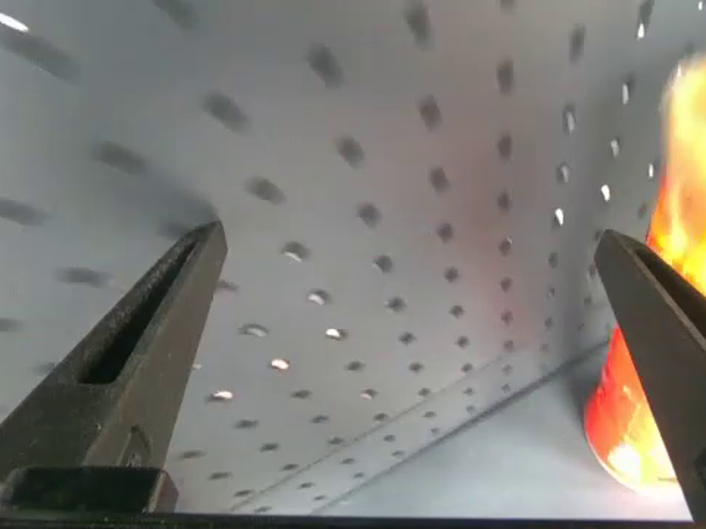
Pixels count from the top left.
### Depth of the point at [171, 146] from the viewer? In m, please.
Its depth is about 0.108 m.

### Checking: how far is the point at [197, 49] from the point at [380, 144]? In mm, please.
Roughly 52 mm.

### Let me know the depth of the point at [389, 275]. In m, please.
Around 0.168 m.

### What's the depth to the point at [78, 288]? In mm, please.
Its depth is about 121 mm.

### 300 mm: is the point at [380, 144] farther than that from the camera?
no

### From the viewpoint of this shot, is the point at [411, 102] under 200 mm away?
yes

